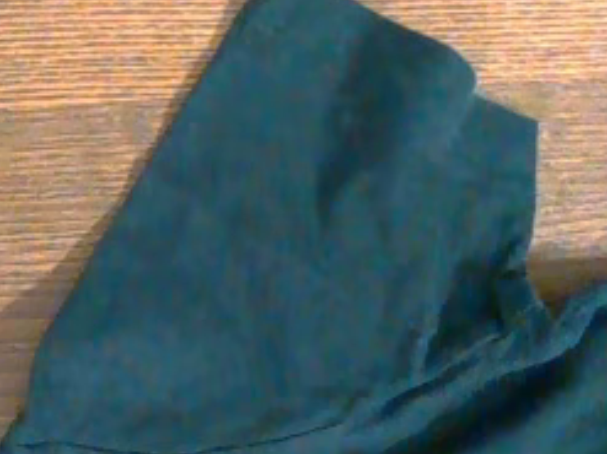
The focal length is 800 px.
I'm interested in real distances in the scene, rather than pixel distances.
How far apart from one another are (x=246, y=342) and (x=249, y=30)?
0.104 metres

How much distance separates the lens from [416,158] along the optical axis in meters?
0.281

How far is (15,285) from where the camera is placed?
250mm

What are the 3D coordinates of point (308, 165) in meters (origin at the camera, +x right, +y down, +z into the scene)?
(0.001, -0.020, 0.275)

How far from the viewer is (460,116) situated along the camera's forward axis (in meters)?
0.287

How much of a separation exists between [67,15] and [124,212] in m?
0.067

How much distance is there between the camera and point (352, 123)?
0.914ft

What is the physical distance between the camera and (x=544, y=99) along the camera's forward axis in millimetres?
299

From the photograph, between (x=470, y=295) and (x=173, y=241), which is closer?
(x=173, y=241)

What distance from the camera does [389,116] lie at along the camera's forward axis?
280mm

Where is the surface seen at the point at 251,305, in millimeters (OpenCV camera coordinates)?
(-18, 26, 266)

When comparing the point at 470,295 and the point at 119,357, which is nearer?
the point at 119,357

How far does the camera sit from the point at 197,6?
0.889 feet

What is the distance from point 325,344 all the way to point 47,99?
12.3 centimetres

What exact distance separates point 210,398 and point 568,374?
0.125m

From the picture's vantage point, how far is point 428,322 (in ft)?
0.918

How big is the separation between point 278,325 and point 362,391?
0.036 meters

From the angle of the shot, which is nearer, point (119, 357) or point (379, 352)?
point (119, 357)

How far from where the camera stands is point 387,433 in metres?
0.275

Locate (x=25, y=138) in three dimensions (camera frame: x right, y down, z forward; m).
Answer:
(-0.091, -0.029, 0.254)

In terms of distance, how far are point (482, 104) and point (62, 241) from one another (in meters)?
0.151
